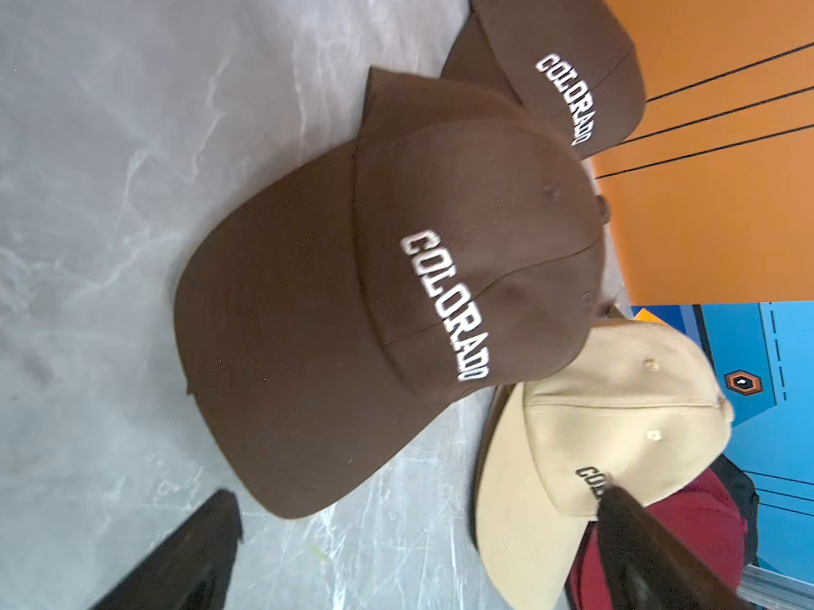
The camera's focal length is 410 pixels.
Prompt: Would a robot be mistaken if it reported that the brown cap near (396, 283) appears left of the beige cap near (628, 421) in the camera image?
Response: no

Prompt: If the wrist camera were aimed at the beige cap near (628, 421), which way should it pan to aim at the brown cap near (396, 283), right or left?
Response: left

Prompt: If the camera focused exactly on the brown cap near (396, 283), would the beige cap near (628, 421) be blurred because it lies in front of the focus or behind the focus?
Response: behind the focus

